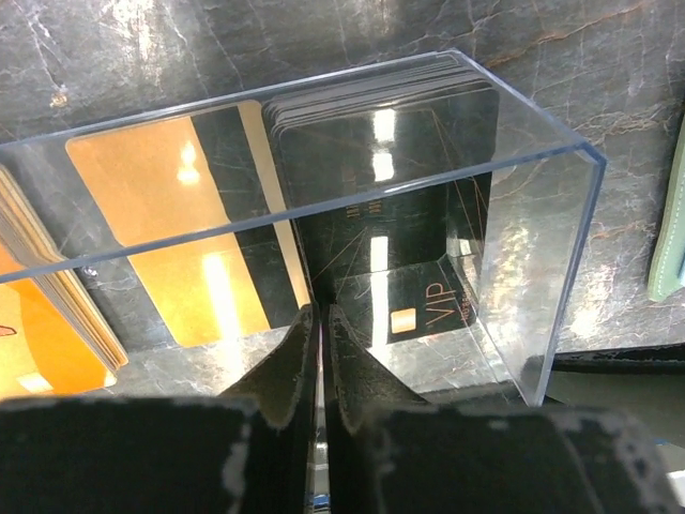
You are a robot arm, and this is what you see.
Of the two, pixel (204, 63) and the black card located at (408, 305), which is closest to the camera?
Pixel (204, 63)
Pixel (612, 165) and pixel (166, 31): which one is nearer to the camera?
Pixel (166, 31)
What is the true 3D distance from pixel (612, 165) to the black card located at (408, 305)? Report lengths in centimeters.
8.8cm
Pixel (204, 116) or pixel (531, 379), farther from camera?
Pixel (531, 379)
Distance of pixel (179, 148) from the lens? Report lengths in centimeters.
11.6cm
Is pixel (95, 376) nearer than 30cm to the camera or not?
Yes
